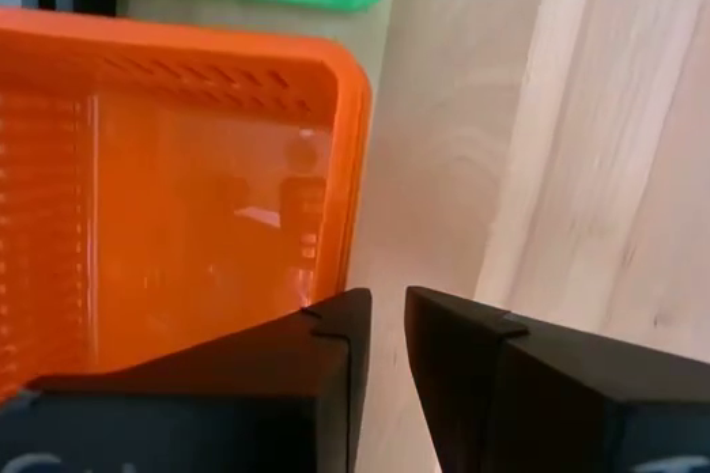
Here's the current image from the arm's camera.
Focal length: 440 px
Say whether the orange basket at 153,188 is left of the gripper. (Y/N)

Y.

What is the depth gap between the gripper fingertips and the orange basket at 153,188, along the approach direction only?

2.8 inches or so.

